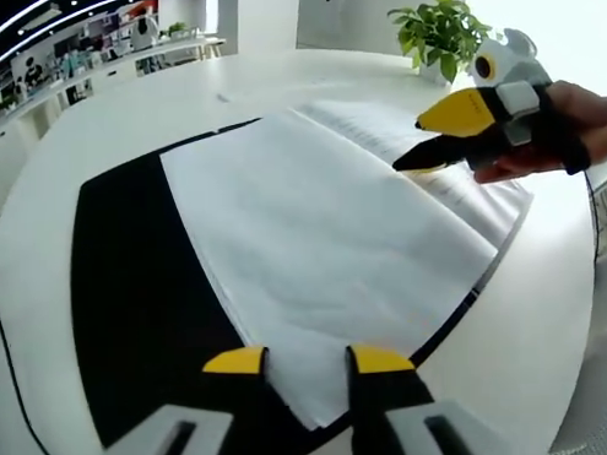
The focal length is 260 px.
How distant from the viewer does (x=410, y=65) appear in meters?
0.954

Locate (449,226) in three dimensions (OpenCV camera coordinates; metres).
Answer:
(0.117, -0.001, 0.185)

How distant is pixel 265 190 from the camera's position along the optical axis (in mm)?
212

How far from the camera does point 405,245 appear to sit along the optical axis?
17.1 cm

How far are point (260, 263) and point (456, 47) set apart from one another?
0.838 metres

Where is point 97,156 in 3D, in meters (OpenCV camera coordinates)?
(-0.289, -0.100, 0.268)

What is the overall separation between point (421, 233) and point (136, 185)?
262 mm

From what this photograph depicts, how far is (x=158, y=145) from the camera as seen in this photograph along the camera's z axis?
0.277 m

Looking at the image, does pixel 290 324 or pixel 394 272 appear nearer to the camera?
pixel 290 324

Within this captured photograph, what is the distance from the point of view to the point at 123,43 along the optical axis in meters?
2.554

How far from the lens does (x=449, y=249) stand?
6.64 inches

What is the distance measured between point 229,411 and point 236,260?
0.353 feet

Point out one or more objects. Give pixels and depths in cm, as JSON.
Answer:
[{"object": "potted plant", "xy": [442, 33], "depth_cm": 54.3}]

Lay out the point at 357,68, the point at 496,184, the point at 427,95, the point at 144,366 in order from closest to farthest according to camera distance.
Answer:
1. the point at 144,366
2. the point at 496,184
3. the point at 427,95
4. the point at 357,68

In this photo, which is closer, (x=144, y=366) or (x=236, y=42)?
(x=144, y=366)

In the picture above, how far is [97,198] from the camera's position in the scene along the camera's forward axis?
0.206 metres

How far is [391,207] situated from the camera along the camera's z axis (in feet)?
0.647
